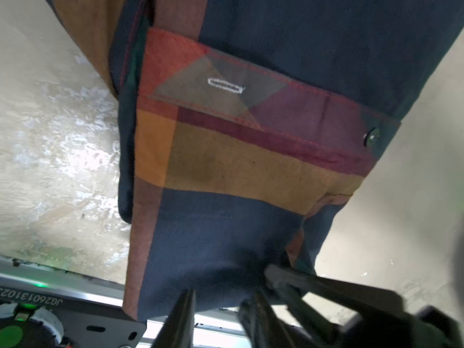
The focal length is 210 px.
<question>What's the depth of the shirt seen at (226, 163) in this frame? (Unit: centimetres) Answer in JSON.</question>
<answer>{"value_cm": 13.0}</answer>
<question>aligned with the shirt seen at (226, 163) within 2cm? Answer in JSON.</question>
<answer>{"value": false}</answer>
